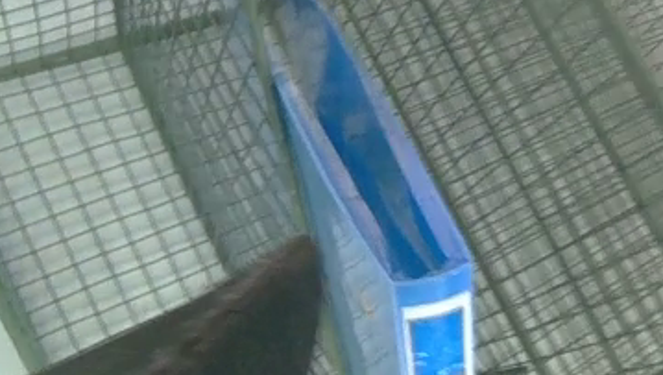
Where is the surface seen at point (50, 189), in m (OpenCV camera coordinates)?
(-0.129, 0.000, 0.415)

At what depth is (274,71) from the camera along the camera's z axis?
0.760ft

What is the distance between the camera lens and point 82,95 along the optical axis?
1.420 feet

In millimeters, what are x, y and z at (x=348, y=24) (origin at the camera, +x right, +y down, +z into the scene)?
(12, -96, 477)

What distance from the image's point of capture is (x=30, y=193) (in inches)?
16.24

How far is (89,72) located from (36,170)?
57 millimetres

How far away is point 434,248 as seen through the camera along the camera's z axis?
186 mm

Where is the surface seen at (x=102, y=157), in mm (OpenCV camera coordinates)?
(-108, -15, 425)

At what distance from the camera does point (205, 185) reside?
42.0 cm

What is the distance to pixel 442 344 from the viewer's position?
18.9 centimetres

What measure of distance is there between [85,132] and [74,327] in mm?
96

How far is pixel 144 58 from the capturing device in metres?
0.444

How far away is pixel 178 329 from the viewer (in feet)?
0.349

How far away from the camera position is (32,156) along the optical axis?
1.372ft
